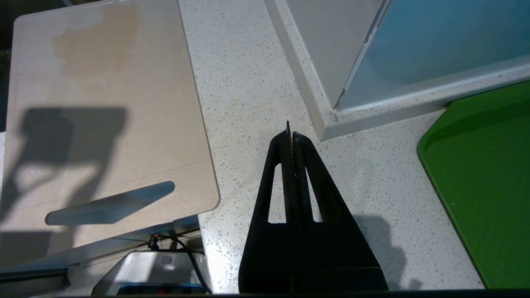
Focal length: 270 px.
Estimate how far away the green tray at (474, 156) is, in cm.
33.1
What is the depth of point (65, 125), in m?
0.328
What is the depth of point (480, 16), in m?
0.226
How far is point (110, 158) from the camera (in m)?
0.316
